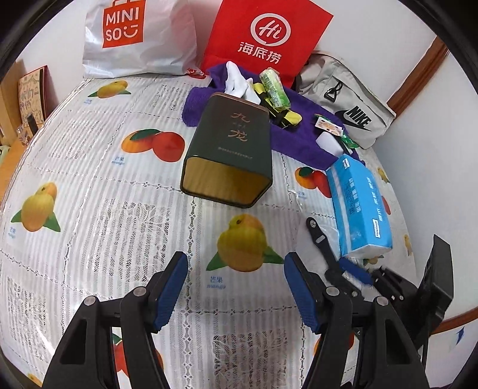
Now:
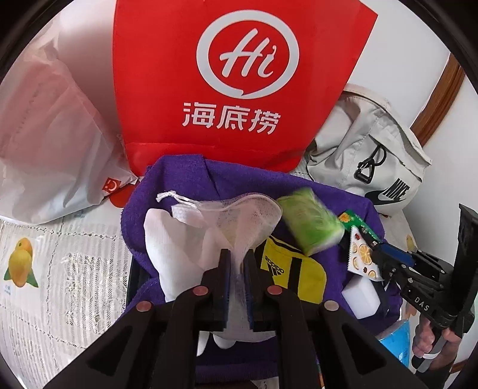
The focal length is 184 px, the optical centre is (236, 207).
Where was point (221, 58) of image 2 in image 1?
[259, 28]
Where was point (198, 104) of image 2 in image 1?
[247, 43]
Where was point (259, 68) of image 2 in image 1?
[273, 34]
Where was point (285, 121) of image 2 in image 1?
[283, 59]
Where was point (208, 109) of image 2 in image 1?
[250, 47]
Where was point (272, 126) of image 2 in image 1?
[277, 60]
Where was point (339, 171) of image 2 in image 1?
[315, 94]
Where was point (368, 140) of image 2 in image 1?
[332, 79]
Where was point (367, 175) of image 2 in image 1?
[333, 97]
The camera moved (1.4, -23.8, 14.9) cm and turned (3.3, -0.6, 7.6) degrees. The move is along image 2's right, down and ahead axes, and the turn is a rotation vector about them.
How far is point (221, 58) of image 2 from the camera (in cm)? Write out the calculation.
Match in image 1: (259, 28)
Lens distortion: too large to triangulate
Depth ~ 10.8 cm
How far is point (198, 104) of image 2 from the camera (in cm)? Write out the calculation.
Match in image 1: (247, 43)
Lens distortion: too large to triangulate
Depth ~ 14.3 cm
